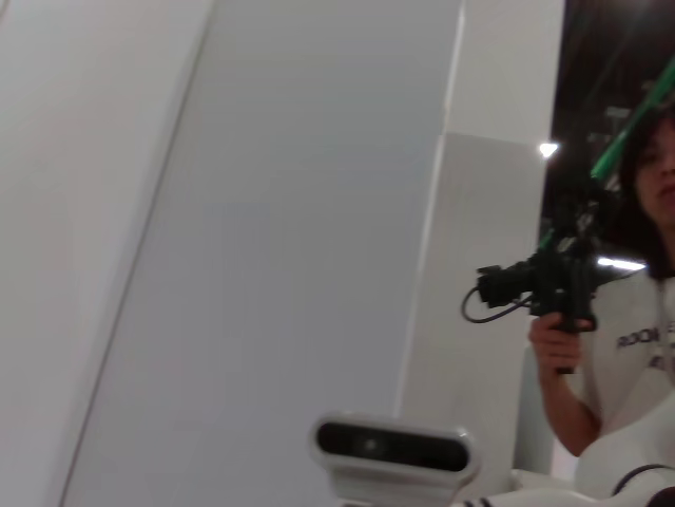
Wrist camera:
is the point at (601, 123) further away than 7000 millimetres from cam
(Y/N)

N

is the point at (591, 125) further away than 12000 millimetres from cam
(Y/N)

N

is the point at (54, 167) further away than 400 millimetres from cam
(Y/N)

Y

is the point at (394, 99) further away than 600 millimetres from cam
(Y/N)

Y

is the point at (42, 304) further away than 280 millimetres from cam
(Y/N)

Y

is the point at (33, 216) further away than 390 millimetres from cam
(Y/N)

Y

